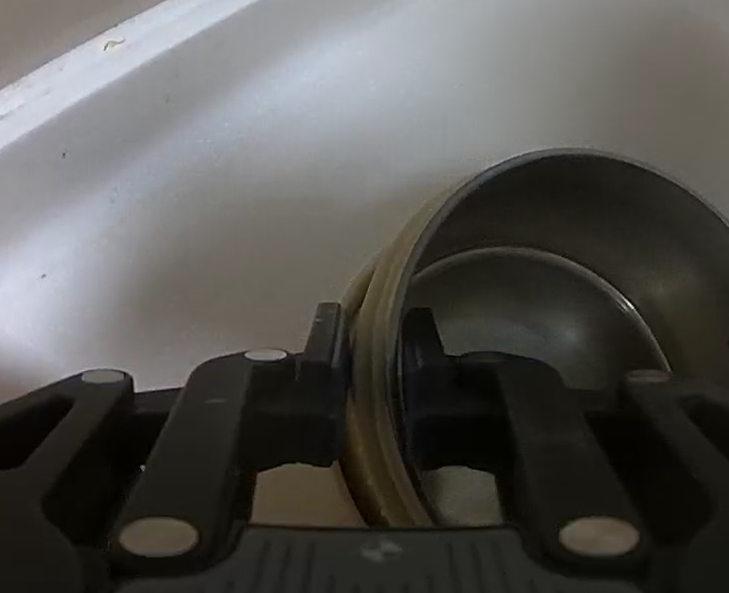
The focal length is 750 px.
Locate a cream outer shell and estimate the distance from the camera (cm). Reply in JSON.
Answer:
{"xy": [586, 237], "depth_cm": 19.9}

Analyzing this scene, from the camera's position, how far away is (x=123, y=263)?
0.25 m

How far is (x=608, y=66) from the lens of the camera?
0.39m

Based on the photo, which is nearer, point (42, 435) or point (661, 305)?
point (42, 435)

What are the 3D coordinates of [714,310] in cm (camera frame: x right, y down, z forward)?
(9.4, 0.7, 18.9)

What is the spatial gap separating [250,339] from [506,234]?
3.76 inches

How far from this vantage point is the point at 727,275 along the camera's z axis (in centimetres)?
18.5

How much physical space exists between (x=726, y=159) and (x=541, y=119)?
0.389ft

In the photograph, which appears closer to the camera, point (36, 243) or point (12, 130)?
point (12, 130)

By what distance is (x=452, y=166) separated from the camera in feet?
1.03

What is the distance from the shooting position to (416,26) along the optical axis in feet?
1.17

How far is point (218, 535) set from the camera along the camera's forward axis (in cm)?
6.7

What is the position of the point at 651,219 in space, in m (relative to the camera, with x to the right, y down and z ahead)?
(0.077, -0.019, 0.191)

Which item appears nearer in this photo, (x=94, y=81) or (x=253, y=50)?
(x=94, y=81)

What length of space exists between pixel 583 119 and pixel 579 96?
17 millimetres

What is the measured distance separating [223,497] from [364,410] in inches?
2.31

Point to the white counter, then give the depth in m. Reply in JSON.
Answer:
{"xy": [248, 146], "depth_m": 0.288}

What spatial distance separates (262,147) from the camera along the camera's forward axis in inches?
11.45

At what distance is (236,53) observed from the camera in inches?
10.63
